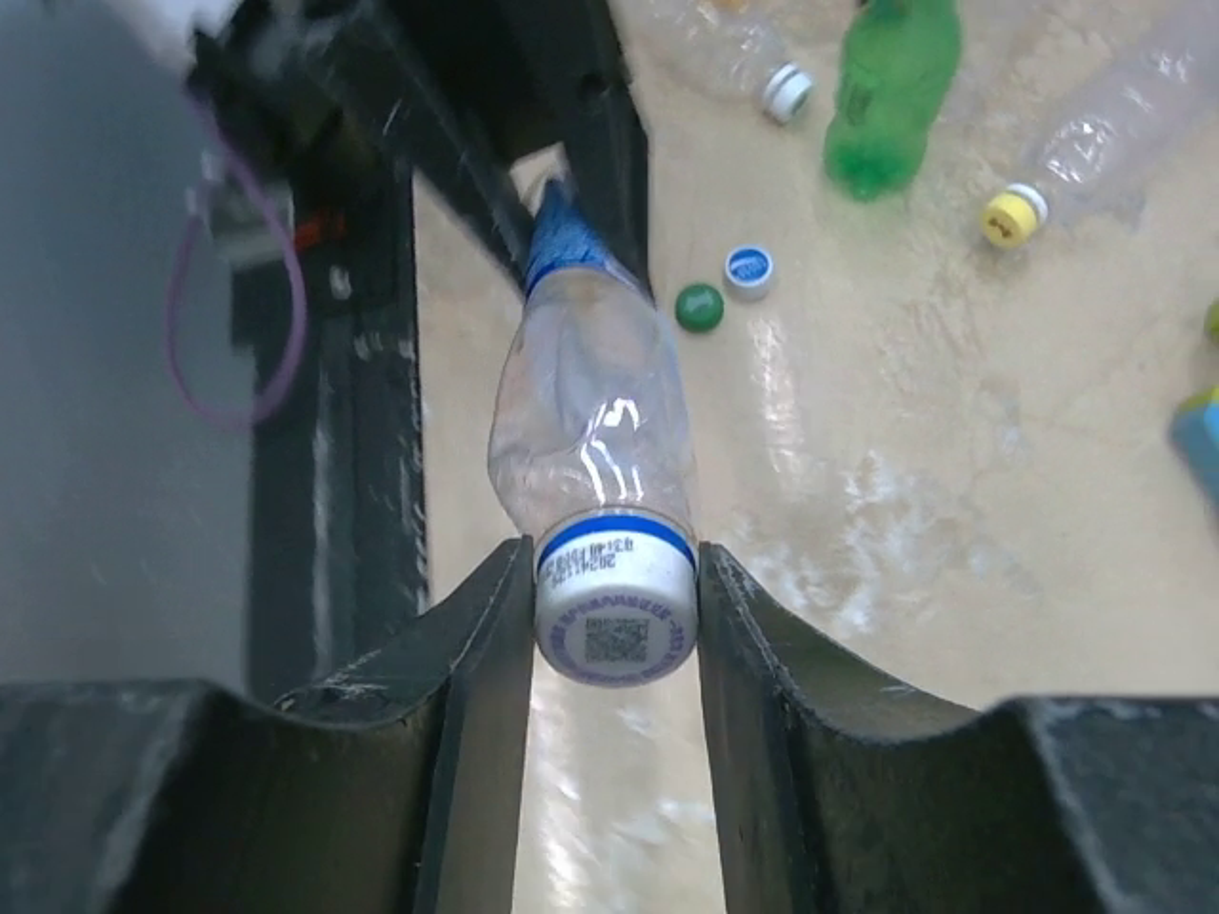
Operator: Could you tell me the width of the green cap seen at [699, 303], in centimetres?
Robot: 2.9 cm
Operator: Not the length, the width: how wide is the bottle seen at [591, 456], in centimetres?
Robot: 4.6 cm
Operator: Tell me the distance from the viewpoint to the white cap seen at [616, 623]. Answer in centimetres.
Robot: 13.3 cm
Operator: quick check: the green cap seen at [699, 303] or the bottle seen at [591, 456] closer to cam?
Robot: the bottle
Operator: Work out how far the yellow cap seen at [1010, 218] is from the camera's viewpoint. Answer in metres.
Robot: 0.417 m
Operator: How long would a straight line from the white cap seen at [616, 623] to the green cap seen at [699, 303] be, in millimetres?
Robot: 351 mm
